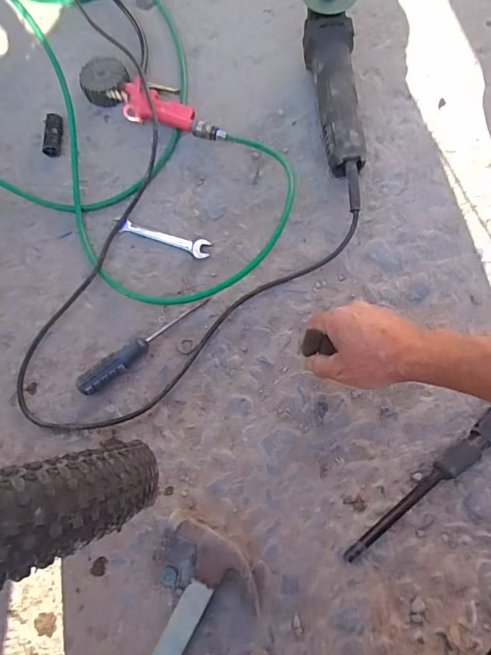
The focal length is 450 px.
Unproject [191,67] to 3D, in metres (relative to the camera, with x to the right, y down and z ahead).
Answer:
(-0.087, -0.416, 0.715)

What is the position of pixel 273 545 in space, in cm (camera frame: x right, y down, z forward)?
(3.0, 23.4, 47.9)

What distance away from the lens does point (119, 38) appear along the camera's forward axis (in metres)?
0.738

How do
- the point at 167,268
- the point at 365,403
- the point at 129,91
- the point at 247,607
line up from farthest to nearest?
the point at 129,91 > the point at 167,268 > the point at 365,403 > the point at 247,607

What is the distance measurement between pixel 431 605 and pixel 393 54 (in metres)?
0.768

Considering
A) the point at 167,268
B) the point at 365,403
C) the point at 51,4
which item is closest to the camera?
the point at 365,403

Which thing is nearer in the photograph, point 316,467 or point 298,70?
point 316,467

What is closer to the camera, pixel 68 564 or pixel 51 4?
pixel 68 564

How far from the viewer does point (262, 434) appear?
521 millimetres

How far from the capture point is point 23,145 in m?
0.682

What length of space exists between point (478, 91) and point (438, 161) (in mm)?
151

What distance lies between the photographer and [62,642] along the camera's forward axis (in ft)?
1.501

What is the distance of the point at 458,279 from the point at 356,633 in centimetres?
42.1

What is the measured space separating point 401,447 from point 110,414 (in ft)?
1.129

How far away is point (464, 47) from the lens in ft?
2.326

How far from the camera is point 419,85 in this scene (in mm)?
686

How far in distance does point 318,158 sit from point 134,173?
0.875ft

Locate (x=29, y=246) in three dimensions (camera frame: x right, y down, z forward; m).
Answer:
(-0.299, -0.112, 0.620)

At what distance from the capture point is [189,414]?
0.533 metres

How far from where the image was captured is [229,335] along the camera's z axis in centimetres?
56.0

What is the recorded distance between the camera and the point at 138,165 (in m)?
0.646

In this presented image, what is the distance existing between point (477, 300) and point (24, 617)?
2.042 feet

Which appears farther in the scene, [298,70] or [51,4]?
[51,4]
